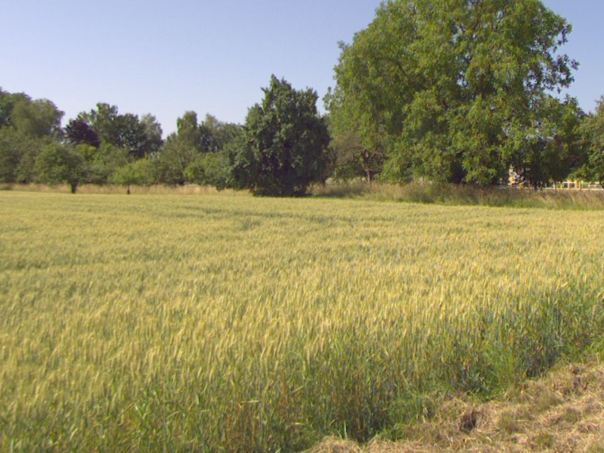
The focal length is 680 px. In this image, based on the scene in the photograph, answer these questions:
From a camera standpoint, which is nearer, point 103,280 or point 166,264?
point 103,280

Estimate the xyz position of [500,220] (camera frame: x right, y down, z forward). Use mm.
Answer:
(5459, -173, 18523)

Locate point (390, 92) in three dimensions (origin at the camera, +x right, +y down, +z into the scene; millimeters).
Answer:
(5447, -7887, 41216)

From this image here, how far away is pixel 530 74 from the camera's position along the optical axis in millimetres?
42598

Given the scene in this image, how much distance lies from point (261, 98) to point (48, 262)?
34.5 m

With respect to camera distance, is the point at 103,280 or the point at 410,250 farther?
the point at 410,250

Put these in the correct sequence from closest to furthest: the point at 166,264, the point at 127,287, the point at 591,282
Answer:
the point at 591,282 < the point at 127,287 < the point at 166,264

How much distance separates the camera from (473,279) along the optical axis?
774 cm

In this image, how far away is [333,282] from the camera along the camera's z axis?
7087mm

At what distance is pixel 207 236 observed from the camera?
15.5m

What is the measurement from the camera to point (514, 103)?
38.2m

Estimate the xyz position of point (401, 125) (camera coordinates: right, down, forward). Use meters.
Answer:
(6.78, -6.56, 45.54)

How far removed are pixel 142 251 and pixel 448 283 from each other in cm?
646

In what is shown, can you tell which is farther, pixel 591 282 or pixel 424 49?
pixel 424 49

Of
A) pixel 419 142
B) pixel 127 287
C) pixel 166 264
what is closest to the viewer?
pixel 127 287

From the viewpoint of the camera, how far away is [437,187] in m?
36.7

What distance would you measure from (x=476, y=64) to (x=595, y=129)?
7872 millimetres

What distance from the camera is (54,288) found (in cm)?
787

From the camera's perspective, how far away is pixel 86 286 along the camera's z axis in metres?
7.71

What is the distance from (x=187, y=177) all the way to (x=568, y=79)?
39.7 meters

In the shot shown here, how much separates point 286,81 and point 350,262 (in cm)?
3588

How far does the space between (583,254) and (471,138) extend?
2809 cm

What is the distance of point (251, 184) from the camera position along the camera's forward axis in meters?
48.5
